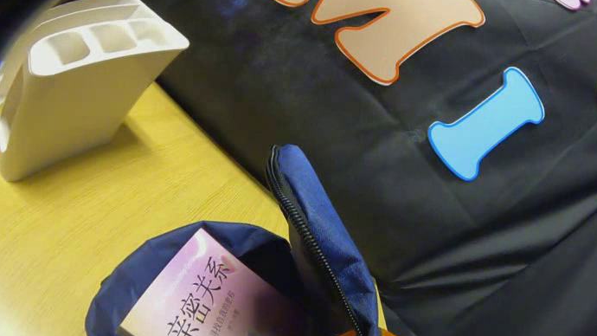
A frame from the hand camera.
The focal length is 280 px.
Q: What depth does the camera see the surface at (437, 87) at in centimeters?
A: 48.1 centimeters
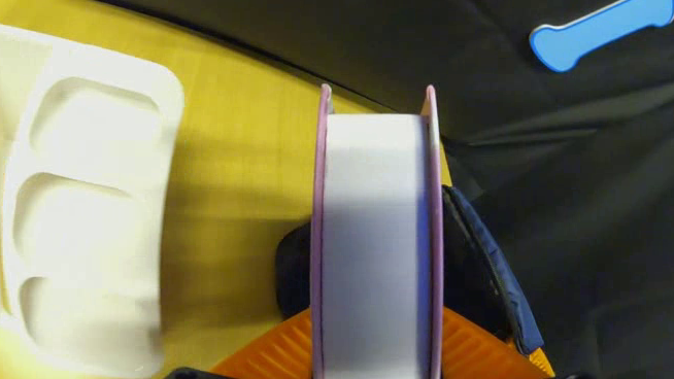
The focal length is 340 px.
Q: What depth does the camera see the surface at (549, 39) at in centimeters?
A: 34.5 centimeters
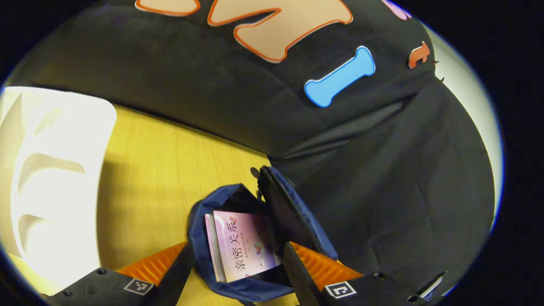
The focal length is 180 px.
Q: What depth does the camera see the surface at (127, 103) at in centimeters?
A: 30.2 centimeters
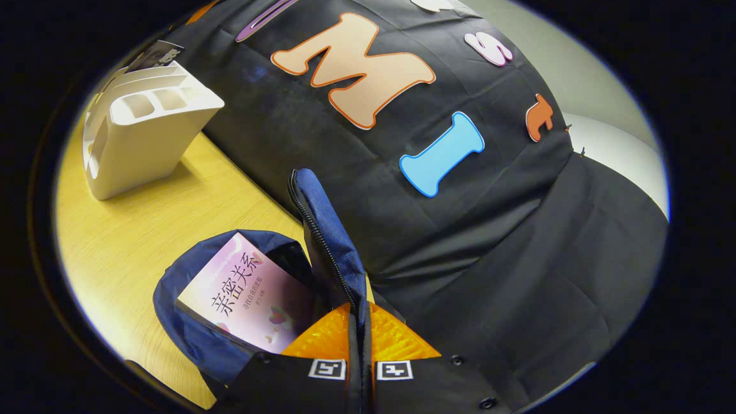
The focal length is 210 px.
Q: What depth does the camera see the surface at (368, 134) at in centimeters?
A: 52.9 centimeters
